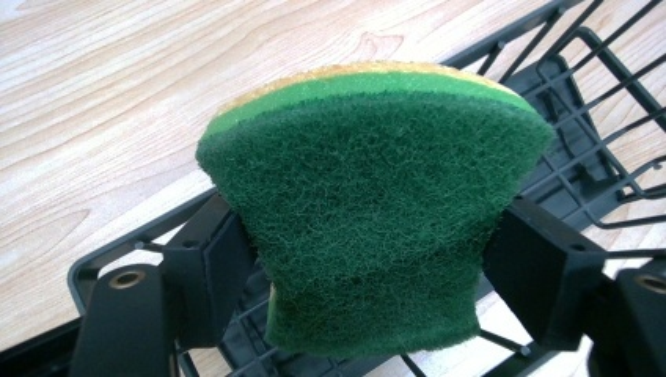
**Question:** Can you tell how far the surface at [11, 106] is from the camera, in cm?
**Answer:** 22.1

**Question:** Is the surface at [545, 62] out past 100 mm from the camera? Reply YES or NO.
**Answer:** YES

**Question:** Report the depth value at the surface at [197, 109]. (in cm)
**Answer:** 22.1

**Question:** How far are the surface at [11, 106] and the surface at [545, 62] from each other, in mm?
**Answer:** 327

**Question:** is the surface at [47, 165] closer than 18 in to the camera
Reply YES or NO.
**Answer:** YES

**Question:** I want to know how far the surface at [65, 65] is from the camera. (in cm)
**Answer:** 22.8

